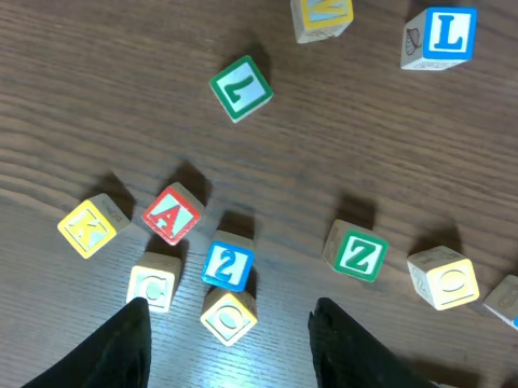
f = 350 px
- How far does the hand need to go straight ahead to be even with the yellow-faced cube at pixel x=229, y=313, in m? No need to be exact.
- The yellow-faced cube at pixel x=229, y=313 is 0.11 m ahead.
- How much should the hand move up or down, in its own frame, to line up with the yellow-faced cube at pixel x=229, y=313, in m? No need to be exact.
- It's 0.10 m down.
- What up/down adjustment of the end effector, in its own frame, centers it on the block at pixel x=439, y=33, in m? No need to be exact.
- Move 0.07 m up.
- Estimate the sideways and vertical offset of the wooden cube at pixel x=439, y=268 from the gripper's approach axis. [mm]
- Go 140 mm right and 73 mm down.
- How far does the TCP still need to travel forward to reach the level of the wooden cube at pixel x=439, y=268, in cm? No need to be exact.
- Estimated 11 cm.
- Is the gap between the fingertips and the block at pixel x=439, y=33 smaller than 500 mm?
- Yes.
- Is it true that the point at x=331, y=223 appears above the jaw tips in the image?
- Yes.
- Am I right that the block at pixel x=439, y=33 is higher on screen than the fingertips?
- Yes.
